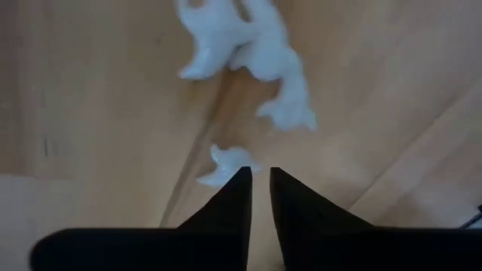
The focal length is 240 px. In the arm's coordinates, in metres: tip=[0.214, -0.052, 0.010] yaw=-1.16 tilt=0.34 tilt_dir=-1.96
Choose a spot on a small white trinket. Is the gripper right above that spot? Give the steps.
Small white trinket: at (225, 162)
Going straight down, the gripper lands at: (251, 150)
Error right in the image ~ -0.015 m
Error up in the image ~ -0.002 m
Image right, in the arm's axes = (cos(yaw), sin(yaw)) = (cos(-1.16), sin(-1.16)) = (0.399, -0.917)
Image up, in the arm's axes = (-sin(yaw), cos(yaw)) = (0.917, 0.399)
Move = error right * image right + error up * image up = -0.015 * (0.399, -0.917) + (-0.002) * (0.917, 0.399) = (-0.008, 0.013) m
New position = tip + move = (0.214, -0.052) + (-0.008, 0.013) = (0.206, -0.039) m
Distance to move = sqrt((-0.008)**2 + 0.013**2) = 0.015 m
Lined up (within 0.02 m)? 0.015 < 0.02, so yes
